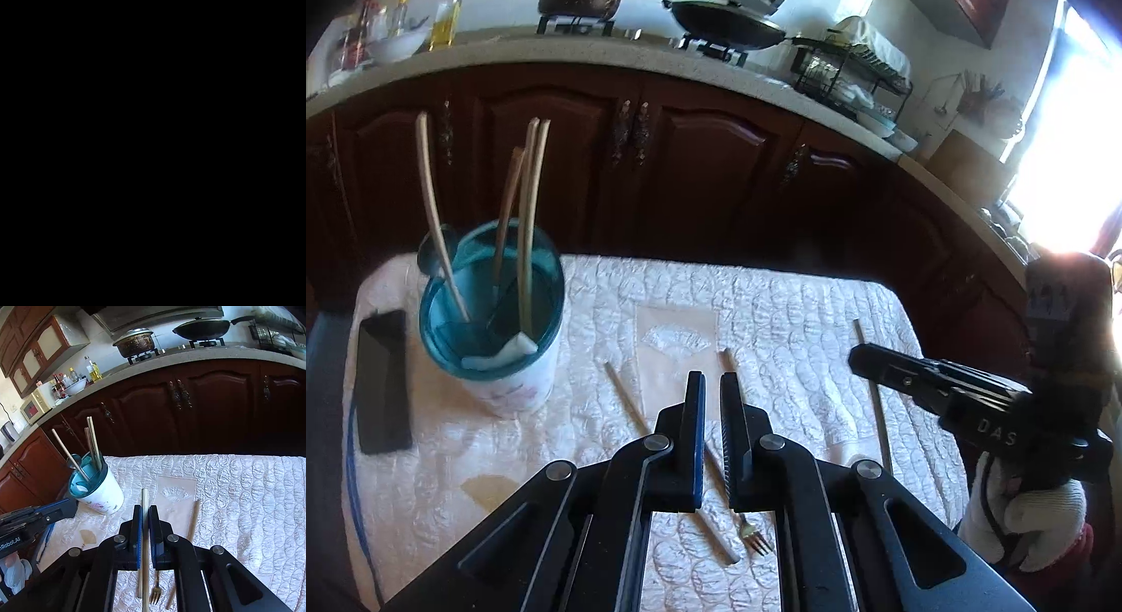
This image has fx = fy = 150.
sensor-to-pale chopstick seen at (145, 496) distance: 13 cm
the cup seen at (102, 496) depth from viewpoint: 30 cm
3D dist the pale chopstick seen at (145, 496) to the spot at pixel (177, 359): 59 cm
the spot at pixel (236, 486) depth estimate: 28 cm
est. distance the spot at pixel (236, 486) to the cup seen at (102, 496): 30 cm
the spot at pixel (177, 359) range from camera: 49 cm
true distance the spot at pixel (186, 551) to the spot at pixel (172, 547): 1 cm
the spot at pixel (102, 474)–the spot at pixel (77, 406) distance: 71 cm
